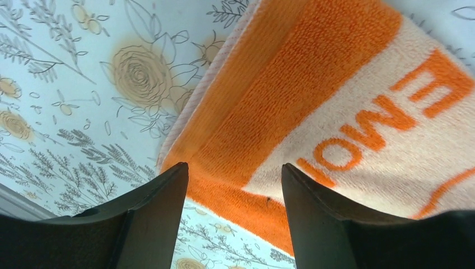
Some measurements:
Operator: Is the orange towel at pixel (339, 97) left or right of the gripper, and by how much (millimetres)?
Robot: Right by 57 mm
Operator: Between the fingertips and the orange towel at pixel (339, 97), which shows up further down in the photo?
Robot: The fingertips
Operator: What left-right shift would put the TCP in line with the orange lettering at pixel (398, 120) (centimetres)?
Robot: Right by 8.8 cm
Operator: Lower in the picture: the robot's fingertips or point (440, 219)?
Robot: Point (440, 219)
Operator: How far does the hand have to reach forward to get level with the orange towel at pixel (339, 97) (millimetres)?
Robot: About 19 mm
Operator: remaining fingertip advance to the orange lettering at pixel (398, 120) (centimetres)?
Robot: About 0.8 cm
